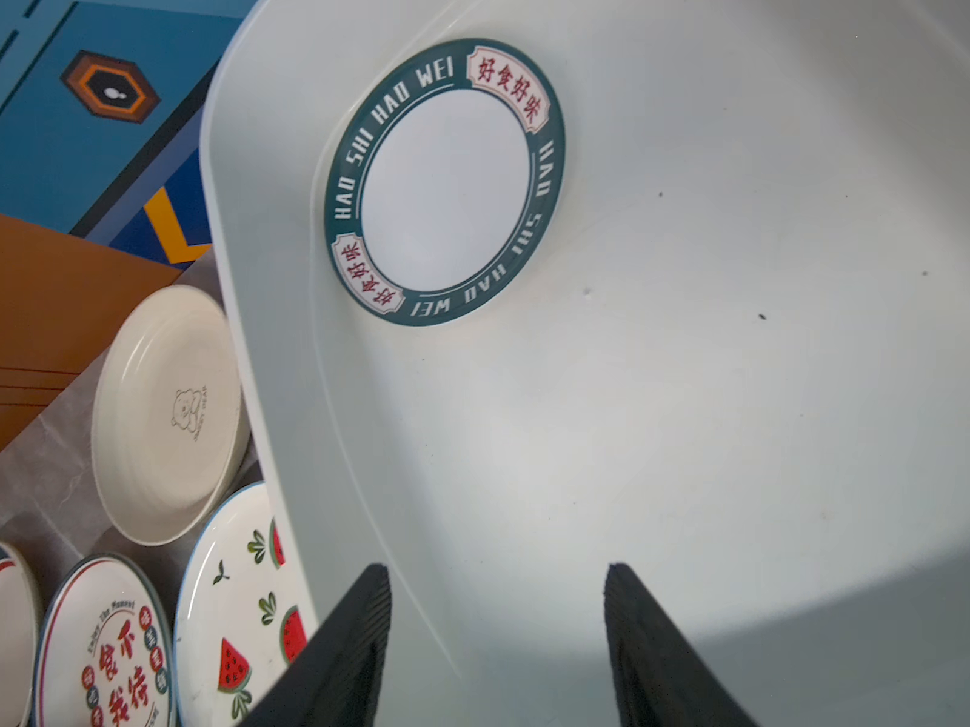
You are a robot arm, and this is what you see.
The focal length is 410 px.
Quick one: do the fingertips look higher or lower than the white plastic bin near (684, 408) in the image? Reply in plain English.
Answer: In the image, the fingertips appear lower than the white plastic bin near (684, 408).
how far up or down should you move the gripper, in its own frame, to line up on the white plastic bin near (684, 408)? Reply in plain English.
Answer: The up/down move of the end effector in its own frame that lines it up with the white plastic bin near (684, 408) is 30 millimetres down.
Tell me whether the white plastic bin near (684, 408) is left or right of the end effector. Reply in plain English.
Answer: The side of the gripper that the white plastic bin near (684, 408) is on is the right.
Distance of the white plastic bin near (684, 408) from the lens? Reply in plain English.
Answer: The camera depth at the white plastic bin near (684, 408) is 207 millimetres.
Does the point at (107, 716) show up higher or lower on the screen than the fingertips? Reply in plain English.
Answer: The point at (107, 716) is lower in the image.
